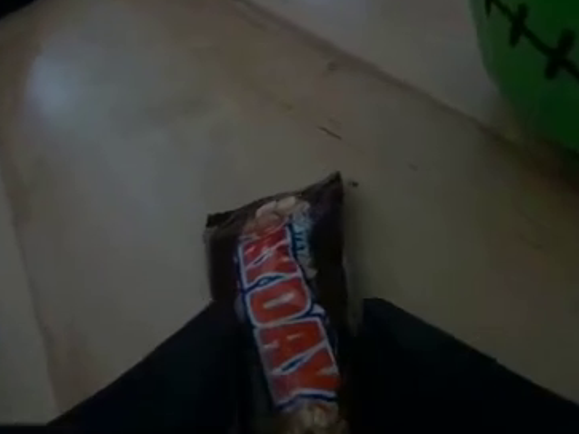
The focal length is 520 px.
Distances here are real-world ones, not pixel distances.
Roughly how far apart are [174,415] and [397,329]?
0.04 metres

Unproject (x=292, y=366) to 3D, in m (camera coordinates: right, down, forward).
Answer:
(0.000, 0.028, 0.096)

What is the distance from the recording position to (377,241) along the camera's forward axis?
123 mm

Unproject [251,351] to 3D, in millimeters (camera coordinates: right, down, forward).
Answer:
(-8, 26, 101)

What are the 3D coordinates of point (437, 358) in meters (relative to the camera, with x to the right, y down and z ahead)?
(0.022, 0.021, 0.077)

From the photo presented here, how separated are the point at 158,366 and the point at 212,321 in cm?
1.9

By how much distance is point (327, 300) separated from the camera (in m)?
0.11

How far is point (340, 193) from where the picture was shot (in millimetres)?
125

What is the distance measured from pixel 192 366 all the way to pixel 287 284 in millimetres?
38

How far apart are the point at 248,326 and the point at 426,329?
0.04 metres

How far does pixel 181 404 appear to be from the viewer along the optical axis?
0.06 metres

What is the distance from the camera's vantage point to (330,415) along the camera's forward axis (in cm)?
9.1

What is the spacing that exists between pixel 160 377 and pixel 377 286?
0.06 meters

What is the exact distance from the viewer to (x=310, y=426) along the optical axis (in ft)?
0.30

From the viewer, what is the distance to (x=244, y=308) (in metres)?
0.11

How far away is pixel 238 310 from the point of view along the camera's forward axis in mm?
106

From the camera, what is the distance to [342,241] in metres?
0.12
